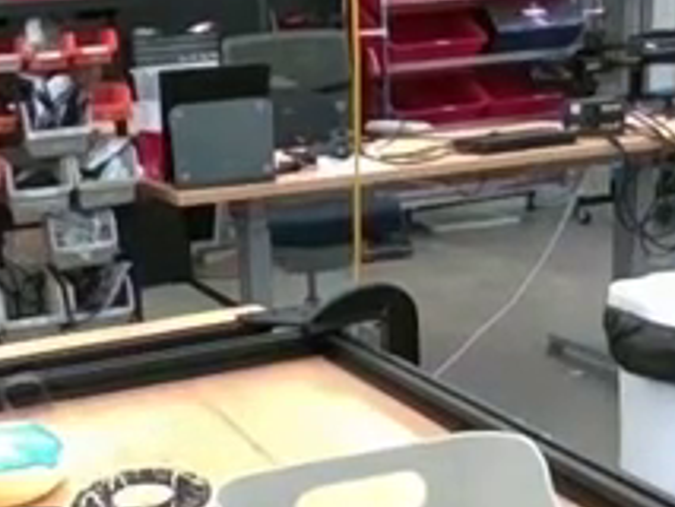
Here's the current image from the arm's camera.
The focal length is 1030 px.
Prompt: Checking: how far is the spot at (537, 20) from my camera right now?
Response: 514.0 centimeters.

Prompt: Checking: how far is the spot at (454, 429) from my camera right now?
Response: 63.9 centimeters.

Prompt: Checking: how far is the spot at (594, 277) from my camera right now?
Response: 403.3 centimeters.

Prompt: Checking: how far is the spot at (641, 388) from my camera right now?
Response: 181.1 centimeters.

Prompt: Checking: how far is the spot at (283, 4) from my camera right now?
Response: 471.3 centimeters.

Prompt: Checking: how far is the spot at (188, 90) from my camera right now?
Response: 226.6 centimeters.

